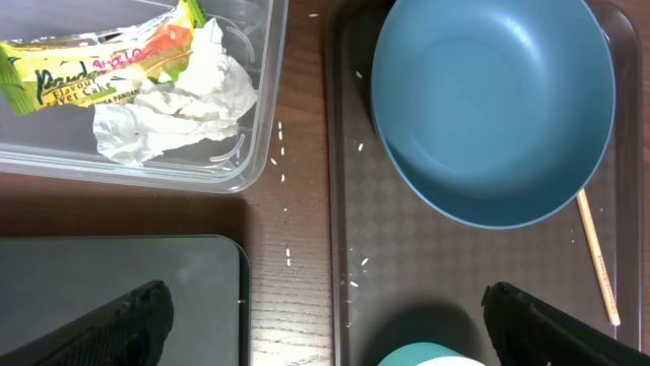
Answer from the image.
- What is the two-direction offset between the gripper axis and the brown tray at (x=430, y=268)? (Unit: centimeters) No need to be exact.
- To center the brown tray at (x=430, y=268) on the tool axis, the gripper moves 9 centimeters right and 12 centimeters down.
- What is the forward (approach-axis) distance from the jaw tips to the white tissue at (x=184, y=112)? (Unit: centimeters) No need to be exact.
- Estimated 13 centimeters.
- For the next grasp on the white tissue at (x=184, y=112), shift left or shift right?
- Left, judging by the image.
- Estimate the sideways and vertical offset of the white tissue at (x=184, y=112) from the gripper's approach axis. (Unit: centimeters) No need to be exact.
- The gripper should go 9 centimeters left and 2 centimeters up.
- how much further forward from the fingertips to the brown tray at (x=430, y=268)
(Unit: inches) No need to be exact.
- 6 inches or so.
